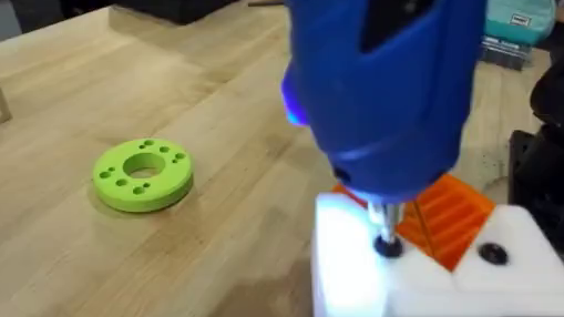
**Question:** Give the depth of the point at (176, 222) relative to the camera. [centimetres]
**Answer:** 36.4 centimetres

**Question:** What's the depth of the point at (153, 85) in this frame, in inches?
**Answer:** 21.2 inches

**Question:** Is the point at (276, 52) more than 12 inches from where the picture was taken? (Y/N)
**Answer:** Y

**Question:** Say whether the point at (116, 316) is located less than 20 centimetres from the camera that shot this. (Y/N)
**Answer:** N

